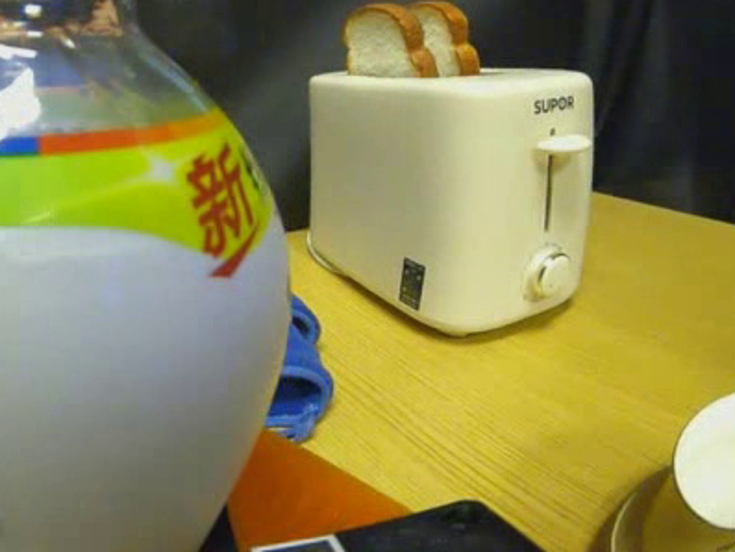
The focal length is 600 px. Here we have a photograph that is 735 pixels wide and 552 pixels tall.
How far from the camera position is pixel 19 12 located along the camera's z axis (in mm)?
57

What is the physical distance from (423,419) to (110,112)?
0.891 feet

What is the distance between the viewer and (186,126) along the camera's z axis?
2.63 inches

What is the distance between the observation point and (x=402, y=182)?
388 millimetres

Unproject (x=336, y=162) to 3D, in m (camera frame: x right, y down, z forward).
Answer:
(-0.024, -0.098, 0.451)

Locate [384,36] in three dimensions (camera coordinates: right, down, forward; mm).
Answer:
(23, -193, 409)

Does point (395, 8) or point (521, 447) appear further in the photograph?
point (395, 8)

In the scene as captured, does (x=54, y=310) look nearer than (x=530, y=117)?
Yes

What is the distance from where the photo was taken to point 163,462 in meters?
0.07

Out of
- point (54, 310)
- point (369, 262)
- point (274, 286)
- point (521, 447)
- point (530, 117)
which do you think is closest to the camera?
point (54, 310)

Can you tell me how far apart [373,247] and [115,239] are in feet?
1.23

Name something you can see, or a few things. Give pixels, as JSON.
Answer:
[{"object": "uncapped water bottle", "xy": [58, 289]}]

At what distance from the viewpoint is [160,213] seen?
0.06 m

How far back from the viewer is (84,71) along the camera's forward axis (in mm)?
60

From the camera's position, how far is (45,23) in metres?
0.06

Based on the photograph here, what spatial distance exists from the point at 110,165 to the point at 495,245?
1.134 feet

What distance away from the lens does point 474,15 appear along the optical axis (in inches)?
26.01

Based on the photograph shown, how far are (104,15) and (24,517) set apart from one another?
8.0 cm
